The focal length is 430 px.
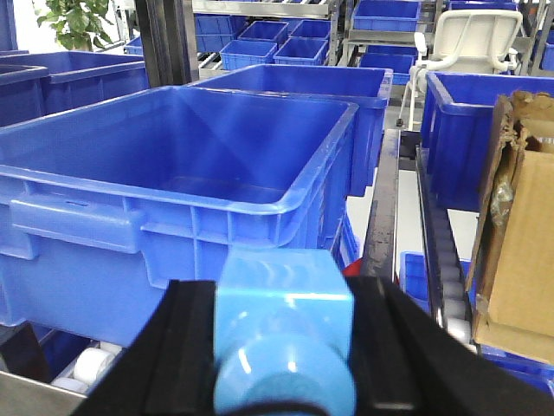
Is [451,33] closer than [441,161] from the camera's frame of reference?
No

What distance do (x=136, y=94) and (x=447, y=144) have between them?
47.0 centimetres

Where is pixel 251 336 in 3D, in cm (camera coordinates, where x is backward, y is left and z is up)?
(-8.9, 0.5, -2.9)

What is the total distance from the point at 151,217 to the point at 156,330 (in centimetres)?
22.5

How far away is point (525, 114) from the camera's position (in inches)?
22.28

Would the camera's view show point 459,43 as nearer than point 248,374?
No

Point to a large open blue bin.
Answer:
(113, 178)

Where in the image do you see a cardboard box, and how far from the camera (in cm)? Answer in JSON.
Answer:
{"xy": [519, 225], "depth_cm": 34.1}

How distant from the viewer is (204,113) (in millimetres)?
713

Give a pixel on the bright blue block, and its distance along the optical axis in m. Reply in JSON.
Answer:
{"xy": [281, 347], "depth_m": 0.085}

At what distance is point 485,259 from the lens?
0.397 metres

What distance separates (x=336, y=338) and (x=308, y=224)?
28.0 centimetres

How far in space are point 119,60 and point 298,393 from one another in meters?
1.248

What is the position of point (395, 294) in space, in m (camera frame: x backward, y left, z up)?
(-0.101, -0.028, -0.023)

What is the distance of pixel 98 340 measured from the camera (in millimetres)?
384

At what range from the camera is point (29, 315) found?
39.3cm

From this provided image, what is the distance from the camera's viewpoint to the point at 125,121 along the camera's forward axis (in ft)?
1.979

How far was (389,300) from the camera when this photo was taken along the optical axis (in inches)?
3.96

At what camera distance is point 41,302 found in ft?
1.251

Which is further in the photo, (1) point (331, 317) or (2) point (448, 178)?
(2) point (448, 178)
